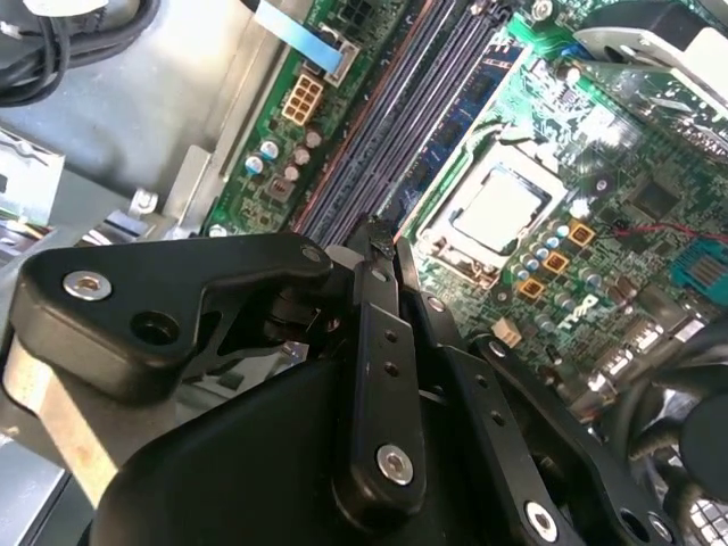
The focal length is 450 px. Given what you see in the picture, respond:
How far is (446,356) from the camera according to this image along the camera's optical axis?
100 millimetres

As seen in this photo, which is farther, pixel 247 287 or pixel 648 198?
pixel 648 198

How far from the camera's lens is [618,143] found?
20.9 centimetres

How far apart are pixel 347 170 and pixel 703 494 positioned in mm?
196

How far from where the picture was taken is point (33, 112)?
209mm

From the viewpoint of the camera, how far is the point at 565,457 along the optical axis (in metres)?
0.09

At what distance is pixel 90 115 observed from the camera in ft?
0.69

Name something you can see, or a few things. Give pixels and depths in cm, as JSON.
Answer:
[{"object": "processor socket", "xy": [497, 207], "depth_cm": 21.8}, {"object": "dark blue-green ram stick", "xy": [460, 120], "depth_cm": 19.9}]

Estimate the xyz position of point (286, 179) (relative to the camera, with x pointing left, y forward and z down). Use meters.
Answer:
(0.035, 0.204, -0.042)

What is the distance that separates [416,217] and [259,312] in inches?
5.28

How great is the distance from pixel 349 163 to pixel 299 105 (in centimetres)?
3.3

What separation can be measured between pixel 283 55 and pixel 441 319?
138mm

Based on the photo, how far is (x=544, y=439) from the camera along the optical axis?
0.316 feet

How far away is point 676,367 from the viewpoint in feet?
0.67

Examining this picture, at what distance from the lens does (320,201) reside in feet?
0.69

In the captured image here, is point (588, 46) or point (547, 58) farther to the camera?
point (547, 58)

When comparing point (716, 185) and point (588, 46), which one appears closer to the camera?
point (588, 46)

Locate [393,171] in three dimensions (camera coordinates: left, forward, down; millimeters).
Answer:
(-14, 207, -46)
